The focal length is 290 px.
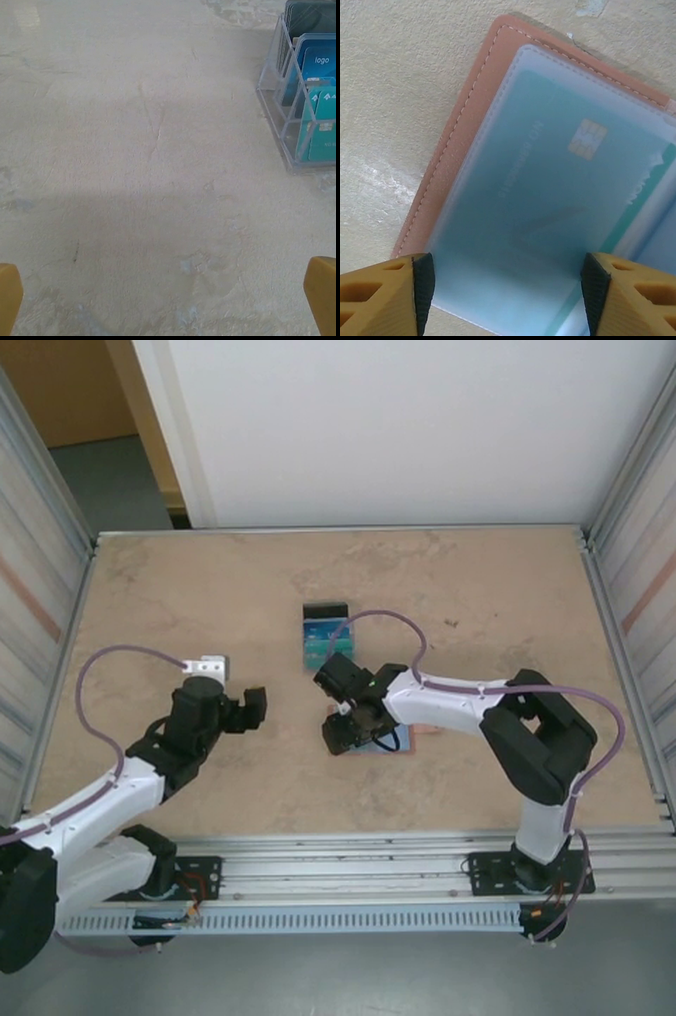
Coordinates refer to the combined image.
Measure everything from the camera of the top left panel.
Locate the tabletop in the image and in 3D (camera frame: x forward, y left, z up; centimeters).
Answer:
[109,141], at (23.2, 4.8, 2.1)

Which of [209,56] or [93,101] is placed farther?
[209,56]

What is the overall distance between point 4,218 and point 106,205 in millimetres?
70

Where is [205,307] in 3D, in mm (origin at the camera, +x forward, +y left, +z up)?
(179, -24, -87)

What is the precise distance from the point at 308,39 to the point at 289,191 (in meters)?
0.12

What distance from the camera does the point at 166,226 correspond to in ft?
0.66

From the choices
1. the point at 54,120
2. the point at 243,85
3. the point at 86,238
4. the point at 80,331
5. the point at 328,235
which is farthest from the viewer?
the point at 243,85

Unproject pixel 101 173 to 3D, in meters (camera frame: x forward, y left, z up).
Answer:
(0.217, 0.050, -0.004)

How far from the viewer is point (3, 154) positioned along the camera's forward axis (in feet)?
0.70

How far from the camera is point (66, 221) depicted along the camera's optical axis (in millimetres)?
195

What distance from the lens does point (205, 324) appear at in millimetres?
174

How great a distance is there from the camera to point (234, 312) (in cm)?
18.0

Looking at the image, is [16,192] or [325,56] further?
[325,56]

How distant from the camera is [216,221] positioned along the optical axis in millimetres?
208

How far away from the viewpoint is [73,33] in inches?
11.53

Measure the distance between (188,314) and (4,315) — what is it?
12.0 cm

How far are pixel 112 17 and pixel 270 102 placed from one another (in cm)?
19.4

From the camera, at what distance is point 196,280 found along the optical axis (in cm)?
18.6
